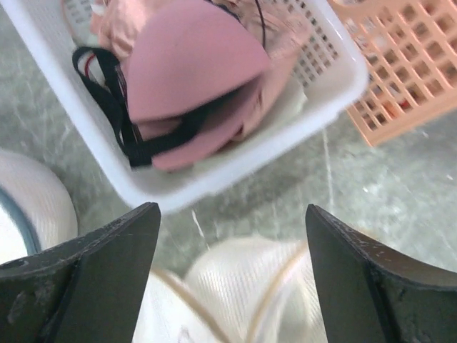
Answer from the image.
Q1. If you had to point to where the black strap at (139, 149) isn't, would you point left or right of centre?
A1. right

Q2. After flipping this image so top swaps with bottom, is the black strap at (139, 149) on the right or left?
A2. left

